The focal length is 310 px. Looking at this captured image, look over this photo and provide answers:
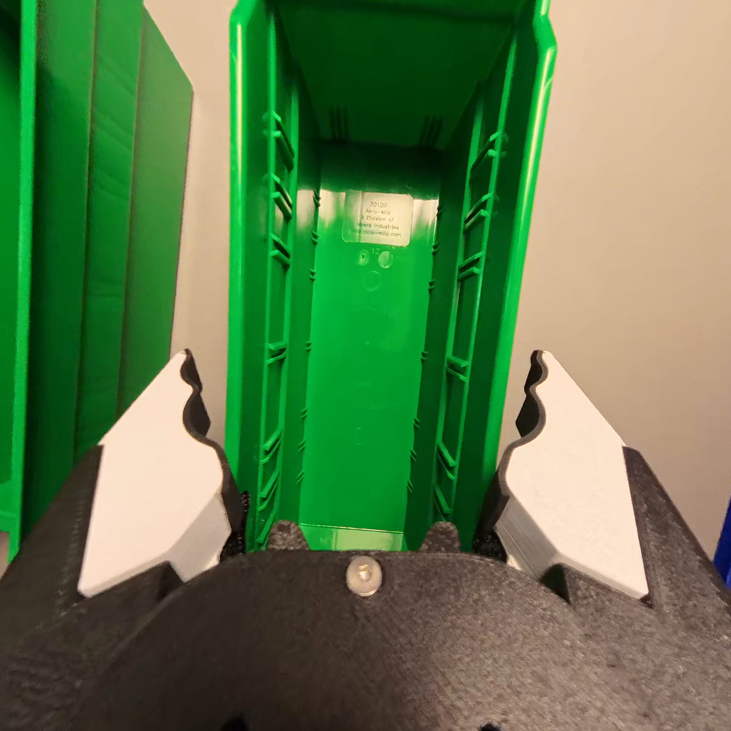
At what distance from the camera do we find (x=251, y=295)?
0.11 m

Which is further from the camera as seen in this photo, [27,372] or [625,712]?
[27,372]

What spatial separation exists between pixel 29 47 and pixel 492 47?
0.16 meters

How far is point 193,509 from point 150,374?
16.5cm

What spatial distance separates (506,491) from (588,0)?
28.9cm

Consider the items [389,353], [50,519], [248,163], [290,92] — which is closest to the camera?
[50,519]

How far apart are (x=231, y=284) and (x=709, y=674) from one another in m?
0.13

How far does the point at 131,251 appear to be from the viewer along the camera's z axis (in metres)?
0.16

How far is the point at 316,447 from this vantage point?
0.20 metres

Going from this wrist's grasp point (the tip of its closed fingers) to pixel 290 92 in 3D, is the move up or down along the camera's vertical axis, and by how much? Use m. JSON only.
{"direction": "up", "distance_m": 0.102}

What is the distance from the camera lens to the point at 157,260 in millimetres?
181

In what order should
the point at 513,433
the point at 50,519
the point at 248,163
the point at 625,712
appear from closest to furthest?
the point at 625,712 < the point at 50,519 < the point at 248,163 < the point at 513,433

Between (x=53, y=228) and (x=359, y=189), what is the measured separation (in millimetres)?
141

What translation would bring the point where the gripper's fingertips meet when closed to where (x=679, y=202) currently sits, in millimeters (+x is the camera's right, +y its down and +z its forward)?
(202, -89, 43)

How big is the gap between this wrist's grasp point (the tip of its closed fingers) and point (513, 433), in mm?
138

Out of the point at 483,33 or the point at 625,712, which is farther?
the point at 483,33

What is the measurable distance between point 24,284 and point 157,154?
10.4cm

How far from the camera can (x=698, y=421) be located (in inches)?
8.37

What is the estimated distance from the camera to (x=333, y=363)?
193 mm

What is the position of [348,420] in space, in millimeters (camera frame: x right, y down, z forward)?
(-11, 36, 197)

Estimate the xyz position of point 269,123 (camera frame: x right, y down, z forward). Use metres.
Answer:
(-0.036, -0.090, 0.115)

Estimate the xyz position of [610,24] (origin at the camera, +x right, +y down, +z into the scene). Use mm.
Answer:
(147, -205, 184)

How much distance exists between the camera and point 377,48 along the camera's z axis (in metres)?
0.12

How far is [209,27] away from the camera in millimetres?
187

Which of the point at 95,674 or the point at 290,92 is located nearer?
the point at 95,674

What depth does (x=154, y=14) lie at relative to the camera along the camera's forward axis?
0.19 metres

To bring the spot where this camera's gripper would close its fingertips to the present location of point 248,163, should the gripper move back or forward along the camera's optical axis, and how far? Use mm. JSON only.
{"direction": "back", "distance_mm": 51}
